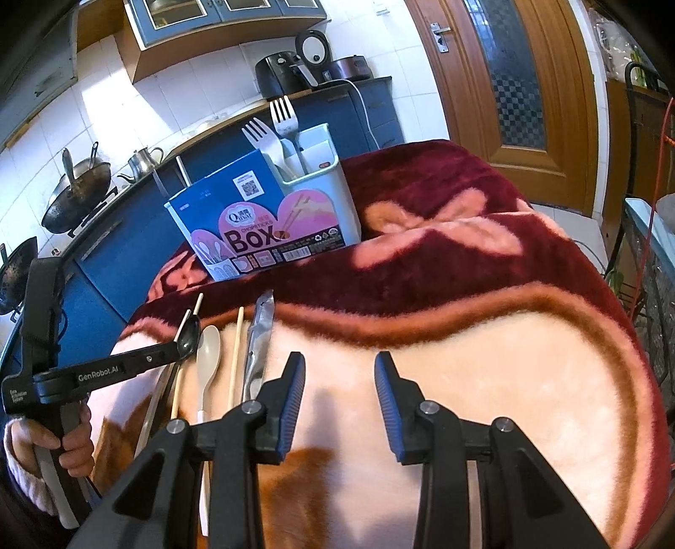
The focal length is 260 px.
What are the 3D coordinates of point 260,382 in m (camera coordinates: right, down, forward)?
(-0.051, 0.059, 0.157)

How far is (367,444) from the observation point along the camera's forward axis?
110 millimetres

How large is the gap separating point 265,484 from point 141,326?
1.005ft

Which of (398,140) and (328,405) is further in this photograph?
(398,140)

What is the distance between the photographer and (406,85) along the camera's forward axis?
1.06m

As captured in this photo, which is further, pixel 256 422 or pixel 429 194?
pixel 429 194

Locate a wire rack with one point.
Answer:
(650, 270)

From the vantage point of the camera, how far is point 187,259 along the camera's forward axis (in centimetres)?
38.3

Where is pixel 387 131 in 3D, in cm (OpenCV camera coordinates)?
(26.6, -88.2, 119.9)

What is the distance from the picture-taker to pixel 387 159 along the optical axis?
0.40m

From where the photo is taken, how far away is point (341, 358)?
153 millimetres

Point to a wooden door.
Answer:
(506,80)

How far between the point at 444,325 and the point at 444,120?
1.46m

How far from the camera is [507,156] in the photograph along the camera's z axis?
100.6 centimetres

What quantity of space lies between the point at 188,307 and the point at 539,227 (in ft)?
1.20

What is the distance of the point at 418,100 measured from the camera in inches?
43.13

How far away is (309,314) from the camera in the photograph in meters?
0.19

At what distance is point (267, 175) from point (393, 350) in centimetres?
16.5

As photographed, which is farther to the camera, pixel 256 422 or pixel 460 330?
pixel 460 330
